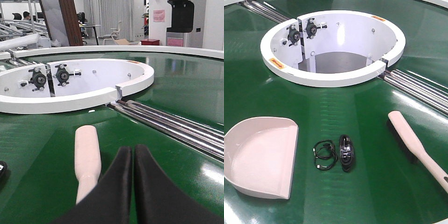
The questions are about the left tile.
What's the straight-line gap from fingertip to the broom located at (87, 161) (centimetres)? It's 21.7 centimeters.
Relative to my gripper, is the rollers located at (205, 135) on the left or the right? Pretty sure it's right.
